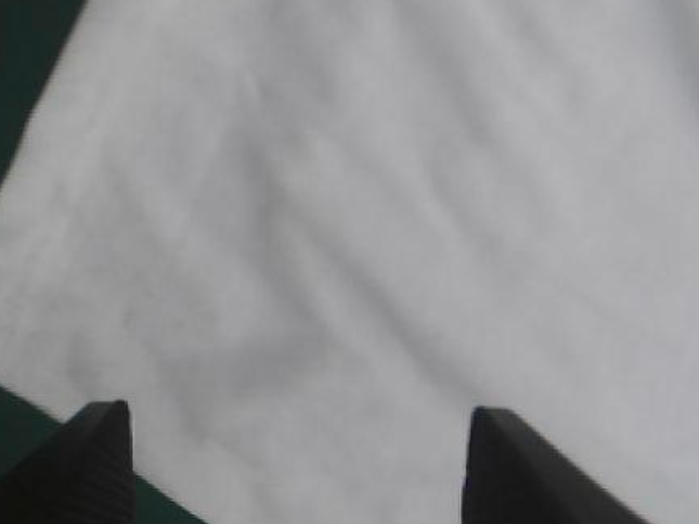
<question>Quick check: how far is the spot at pixel <468, 181> from the T-shirt at <389, 177> in m? Just the number.</question>
<answer>0.022</answer>
<question>How far off is the T-shirt at <389, 177> from whoever took this picture in m? Just the number.</question>
<answer>0.229</answer>
<question>The spot at pixel <347, 421> is how far from the camera in m? Just the number.</question>
<answer>0.237</answer>
<question>Tell me the distance between the spot at pixel <5, 26> and the spot at pixel <347, 421>. In m, please. Just the number.</question>
<answer>0.154</answer>
<question>does the camera sit more than 0.4 meters from the spot at pixel <468, 181>
Reply YES or NO.</question>
<answer>NO.</answer>
